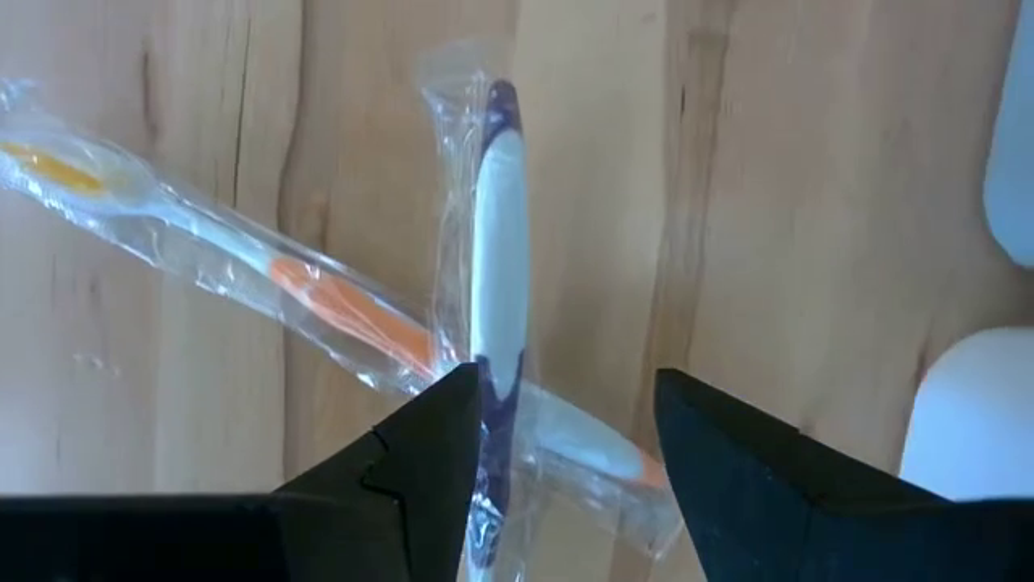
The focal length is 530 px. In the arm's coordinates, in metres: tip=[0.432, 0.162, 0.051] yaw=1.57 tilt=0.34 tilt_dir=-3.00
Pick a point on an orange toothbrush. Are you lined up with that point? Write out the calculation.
Orange toothbrush: at (323, 307)
Where the gripper would land: (565, 365)
Error right in the image ≈ -0.063 m
Error up in the image ≈ 0.015 m
Image right, in the arm's axes = (cos(yaw), sin(yaw)) = (cos(1.57), sin(1.57)) = (0.001, 1.000)
Image up, in the arm's axes = (-sin(yaw), cos(yaw)) = (-1.000, 0.001)
Move = error right × image right + error up × image up = -0.063 × (0.001, 1.000) + 0.015 × (-1.000, 0.001) = (-0.015, -0.063) m
Goal = tip + move = (0.432, 0.162) + (-0.015, -0.063) = (0.417, 0.099) m
Distance to move = √((-0.015)² + (-0.063)²) = 0.065 m
Lined up (within 0.02 m)? 0.065 ≥ 0.02, so no
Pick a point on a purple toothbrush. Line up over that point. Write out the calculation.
Purple toothbrush: at (498, 259)
Where the gripper would land: (565, 365)
Error right in the image ≈ -0.016 m
Error up in the image ≈ 0.027 m
Image right, in the arm's axes = (cos(yaw), sin(yaw)) = (cos(1.57), sin(1.57)) = (0.001, 1.000)
Image up, in the arm's axes = (-sin(yaw), cos(yaw)) = (-1.000, 0.001)
Move = error right × image right + error up × image up = -0.016 × (0.001, 1.000) + 0.027 × (-1.000, 0.001) = (-0.027, -0.016) m
Goal = tip + move = (0.432, 0.162) + (-0.027, -0.016) = (0.405, 0.146) m
Distance to move = √((-0.027)² + (-0.016)²) = 0.031 m
Already lined up (within 0.02 m)? 0.031 ≥ 0.02, so no
